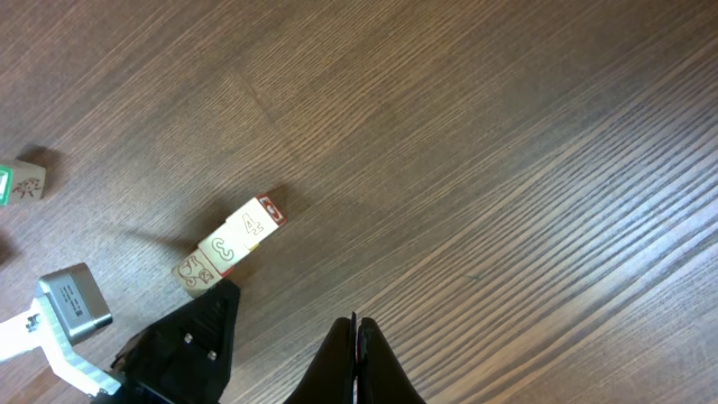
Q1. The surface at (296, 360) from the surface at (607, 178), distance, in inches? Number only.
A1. 12.0

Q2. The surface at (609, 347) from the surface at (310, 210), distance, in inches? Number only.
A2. 11.2

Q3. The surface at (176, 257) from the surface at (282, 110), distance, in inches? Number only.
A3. 6.1

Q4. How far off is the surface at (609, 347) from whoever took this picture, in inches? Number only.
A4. 12.3

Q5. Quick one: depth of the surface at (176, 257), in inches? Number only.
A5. 12.3

